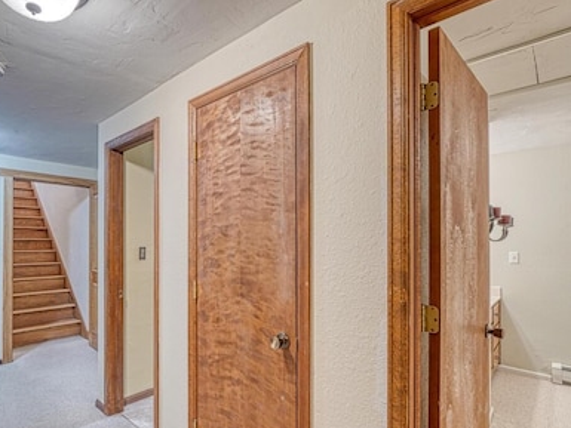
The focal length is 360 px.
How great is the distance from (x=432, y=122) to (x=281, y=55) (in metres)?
0.64

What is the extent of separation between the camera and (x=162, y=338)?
1.98 meters

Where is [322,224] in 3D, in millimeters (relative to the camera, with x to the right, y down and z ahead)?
(117, 45, 1384)

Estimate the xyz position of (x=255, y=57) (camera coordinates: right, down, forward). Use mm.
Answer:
(-151, -674, 1647)

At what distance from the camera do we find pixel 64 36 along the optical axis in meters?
1.51

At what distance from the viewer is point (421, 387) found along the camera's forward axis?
122cm

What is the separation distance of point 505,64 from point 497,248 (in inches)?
98.1

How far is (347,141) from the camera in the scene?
1.35m

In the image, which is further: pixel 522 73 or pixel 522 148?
pixel 522 148

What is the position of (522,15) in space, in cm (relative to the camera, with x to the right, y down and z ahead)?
(89, -77, 172)

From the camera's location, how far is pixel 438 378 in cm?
124

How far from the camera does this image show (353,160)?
4.37 ft

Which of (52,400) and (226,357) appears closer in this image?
(226,357)

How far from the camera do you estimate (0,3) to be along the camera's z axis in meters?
1.26

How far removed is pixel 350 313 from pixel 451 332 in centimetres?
34

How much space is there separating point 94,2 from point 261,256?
1.19 m

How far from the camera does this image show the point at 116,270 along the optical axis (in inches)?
96.8

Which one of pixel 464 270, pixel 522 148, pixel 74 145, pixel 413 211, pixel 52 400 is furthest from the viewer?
pixel 522 148

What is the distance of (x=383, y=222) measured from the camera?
1.25 metres

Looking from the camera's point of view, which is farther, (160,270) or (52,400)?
(52,400)

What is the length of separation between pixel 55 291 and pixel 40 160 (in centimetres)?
199

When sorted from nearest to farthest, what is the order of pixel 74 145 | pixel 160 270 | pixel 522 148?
pixel 160 270, pixel 74 145, pixel 522 148

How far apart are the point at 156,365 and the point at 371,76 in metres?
1.83
